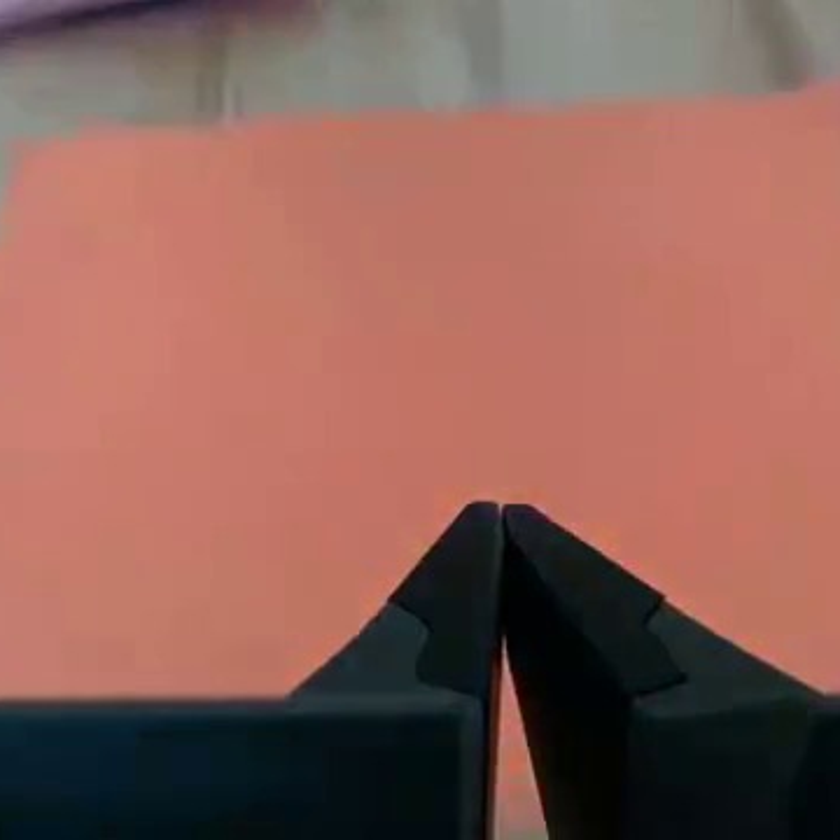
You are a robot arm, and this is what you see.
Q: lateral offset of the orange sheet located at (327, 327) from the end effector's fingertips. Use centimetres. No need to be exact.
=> Left: 4 centimeters
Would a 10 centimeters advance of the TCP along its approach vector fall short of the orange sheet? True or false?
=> True
